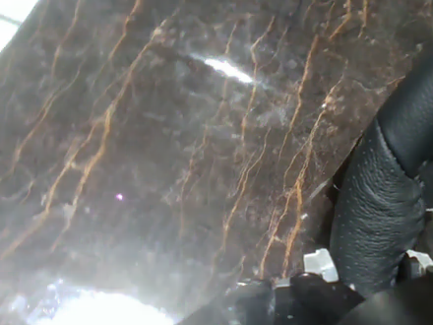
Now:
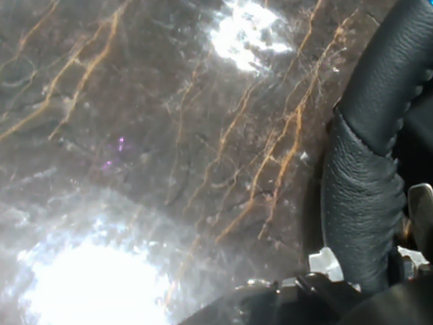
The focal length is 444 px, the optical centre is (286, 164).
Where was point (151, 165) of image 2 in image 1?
[156, 263]
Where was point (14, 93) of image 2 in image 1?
[13, 206]
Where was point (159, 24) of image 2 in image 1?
[152, 116]
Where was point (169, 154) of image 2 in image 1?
[174, 248]
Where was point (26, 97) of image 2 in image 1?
[25, 209]
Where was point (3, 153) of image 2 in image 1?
[7, 271]
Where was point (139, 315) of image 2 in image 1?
out of view
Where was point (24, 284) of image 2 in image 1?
out of view
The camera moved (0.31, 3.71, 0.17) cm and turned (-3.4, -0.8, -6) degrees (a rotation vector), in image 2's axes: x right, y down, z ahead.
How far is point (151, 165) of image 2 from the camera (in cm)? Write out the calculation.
Match in image 1: (156, 263)
Lens distortion: small
With the camera's turn undone = (156, 263) rotated by (3.4, 0.8, 6) degrees = (156, 222)
Shift in y = 222 - 165 = 57 px
Pixels from centre = 222 - 164 = 58 px
Depth = (focal length × move down - pixels from centre × move ahead) / shift = (444 × 3.71 - 58 × 0.17) / 57 = (1647.24 - 9.86) / 57 = 1637.38 / 57 = 28.7 cm
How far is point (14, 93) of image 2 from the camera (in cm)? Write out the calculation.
Match in image 1: (13, 206)
Lens distortion: small
With the camera's turn undone = (13, 206) rotated by (3.4, 0.8, 6) degrees = (20, 151)
Shift in y = 151 - 93 = 58 px
Pixels from centre = 151 - 164 = -13 px
Depth = (focal length × move down - pixels from centre × move ahead) / shift = (444 × 3.71 - (-13) × 0.17) / 58 = (1647.24 - (-2.21)) / 58 = 1649.45 / 58 = 28.4 cm
